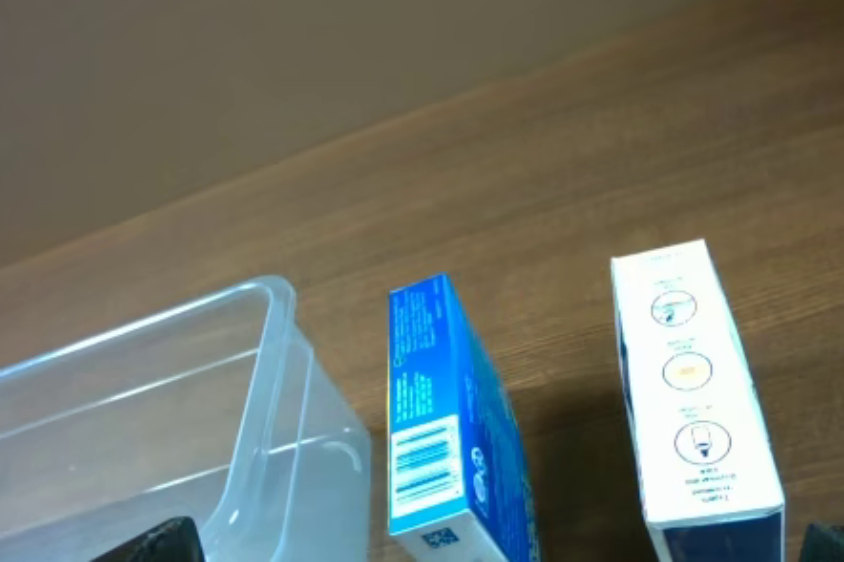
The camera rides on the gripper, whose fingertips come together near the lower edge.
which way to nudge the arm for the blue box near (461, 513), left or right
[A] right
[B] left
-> B
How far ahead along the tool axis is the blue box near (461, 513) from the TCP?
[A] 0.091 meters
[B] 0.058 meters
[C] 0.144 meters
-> B
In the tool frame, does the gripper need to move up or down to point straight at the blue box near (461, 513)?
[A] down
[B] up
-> A
